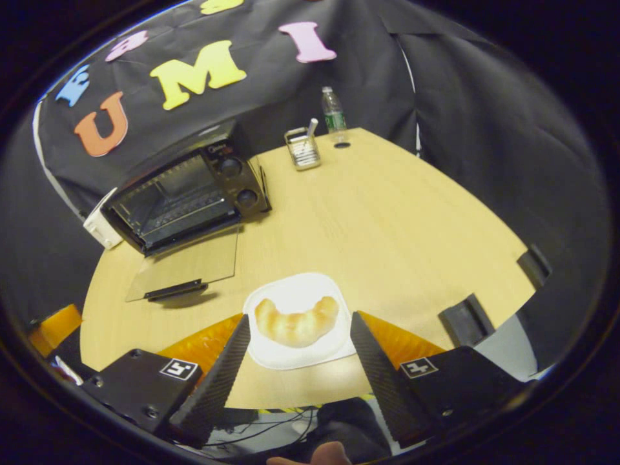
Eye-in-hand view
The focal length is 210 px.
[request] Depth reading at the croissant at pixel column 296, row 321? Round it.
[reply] about 23 cm
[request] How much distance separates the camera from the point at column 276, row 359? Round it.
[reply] about 20 cm
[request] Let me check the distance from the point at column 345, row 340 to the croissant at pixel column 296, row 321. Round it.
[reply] about 6 cm
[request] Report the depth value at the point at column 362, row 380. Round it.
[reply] about 16 cm
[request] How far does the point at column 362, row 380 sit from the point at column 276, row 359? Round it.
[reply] about 11 cm
